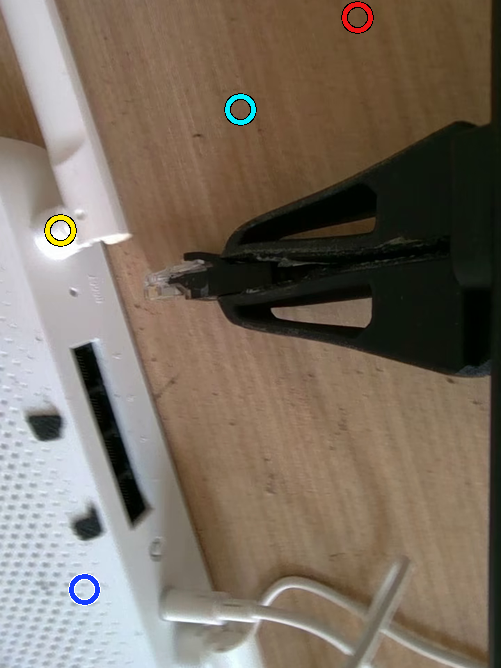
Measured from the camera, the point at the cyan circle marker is 12.2cm away.
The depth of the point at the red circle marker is 10.7cm.
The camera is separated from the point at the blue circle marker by 13.4cm.
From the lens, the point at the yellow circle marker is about 11.9cm away.
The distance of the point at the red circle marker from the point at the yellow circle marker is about 9.2cm.
